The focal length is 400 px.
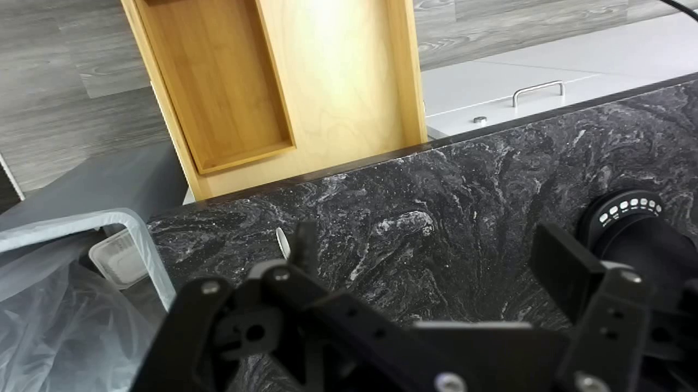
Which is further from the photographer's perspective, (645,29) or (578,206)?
(645,29)

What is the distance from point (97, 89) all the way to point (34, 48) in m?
0.179

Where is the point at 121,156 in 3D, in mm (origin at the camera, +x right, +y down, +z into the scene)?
(-683, -121, 1193)

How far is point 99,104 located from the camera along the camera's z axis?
1214 mm

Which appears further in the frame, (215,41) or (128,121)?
(128,121)

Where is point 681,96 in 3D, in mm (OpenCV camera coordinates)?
(554, -169, 671)

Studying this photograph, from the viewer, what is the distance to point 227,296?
0.105m

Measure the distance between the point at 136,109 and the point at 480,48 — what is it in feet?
3.843

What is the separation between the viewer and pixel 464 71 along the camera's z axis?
1.202 metres

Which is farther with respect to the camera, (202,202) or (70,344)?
(70,344)

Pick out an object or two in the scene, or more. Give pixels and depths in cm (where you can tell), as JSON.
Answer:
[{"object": "bin", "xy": [70, 220], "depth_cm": 65.4}, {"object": "clear liner", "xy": [81, 326]}]

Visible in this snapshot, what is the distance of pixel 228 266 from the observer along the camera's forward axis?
1.874 ft

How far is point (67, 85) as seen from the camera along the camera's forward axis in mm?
1176

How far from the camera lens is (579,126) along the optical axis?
641mm

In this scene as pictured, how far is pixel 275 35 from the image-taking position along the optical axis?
61.4 cm

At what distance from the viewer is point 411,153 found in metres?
0.588

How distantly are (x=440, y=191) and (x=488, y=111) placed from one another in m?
0.229

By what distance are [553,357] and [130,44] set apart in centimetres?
138.3
